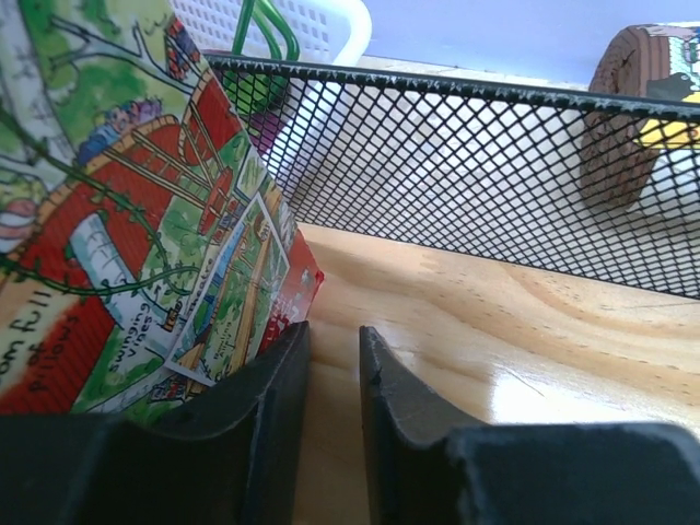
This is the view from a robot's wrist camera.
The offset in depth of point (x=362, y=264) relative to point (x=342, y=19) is -5 in.
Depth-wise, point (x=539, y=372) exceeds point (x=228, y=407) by 2 in.
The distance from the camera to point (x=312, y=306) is 6 in.
